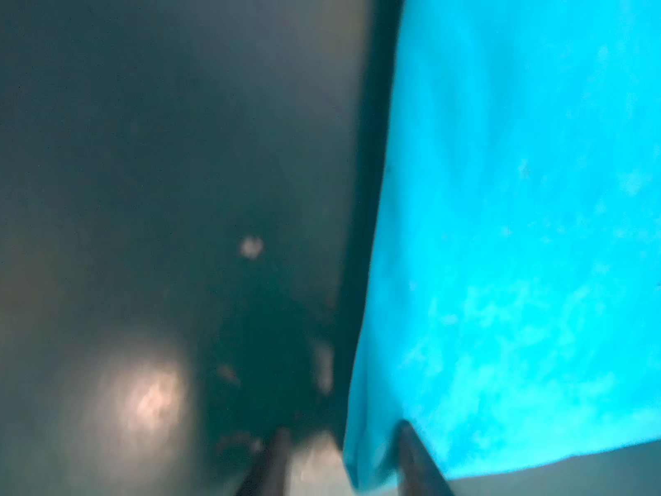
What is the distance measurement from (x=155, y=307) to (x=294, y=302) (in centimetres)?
3.9

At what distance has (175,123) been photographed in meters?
0.079

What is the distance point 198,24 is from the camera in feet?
0.255

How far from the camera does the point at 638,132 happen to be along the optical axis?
96 millimetres

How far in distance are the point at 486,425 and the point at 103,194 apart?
0.503 feet

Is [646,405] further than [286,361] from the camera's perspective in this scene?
Yes

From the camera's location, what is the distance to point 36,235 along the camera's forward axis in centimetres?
7.4

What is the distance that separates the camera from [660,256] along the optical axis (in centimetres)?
11.0

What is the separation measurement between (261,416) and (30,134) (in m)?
0.095

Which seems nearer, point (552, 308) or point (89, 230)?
point (89, 230)

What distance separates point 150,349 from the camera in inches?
3.27

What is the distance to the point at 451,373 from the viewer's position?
0.338 ft

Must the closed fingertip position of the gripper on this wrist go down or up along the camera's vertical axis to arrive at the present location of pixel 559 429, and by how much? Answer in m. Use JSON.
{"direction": "down", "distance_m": 0.025}

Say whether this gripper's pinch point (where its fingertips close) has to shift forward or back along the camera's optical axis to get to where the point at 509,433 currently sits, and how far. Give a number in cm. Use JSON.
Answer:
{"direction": "forward", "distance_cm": 2.2}

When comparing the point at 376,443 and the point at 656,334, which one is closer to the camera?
the point at 376,443

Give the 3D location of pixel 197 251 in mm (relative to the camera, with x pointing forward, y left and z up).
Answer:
(83, 39, -1)

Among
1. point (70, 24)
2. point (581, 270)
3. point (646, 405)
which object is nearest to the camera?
point (70, 24)

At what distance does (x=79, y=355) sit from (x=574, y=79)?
0.544ft

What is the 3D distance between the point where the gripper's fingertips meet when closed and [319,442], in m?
0.016

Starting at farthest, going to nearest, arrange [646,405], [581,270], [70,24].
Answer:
1. [646,405]
2. [581,270]
3. [70,24]

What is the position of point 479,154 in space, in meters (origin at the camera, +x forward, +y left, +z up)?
(0.086, -0.047, 0.027)

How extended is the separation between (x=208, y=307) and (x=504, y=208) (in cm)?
10.0

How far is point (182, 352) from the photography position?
0.085 metres

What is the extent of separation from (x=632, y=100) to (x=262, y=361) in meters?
0.151

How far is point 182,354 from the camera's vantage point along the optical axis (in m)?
0.085

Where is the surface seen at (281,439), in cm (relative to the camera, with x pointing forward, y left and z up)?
(7.9, 1.4, -5.2)

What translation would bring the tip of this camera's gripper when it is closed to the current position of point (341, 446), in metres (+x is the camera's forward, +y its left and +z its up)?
(0.009, 0.000, -0.015)
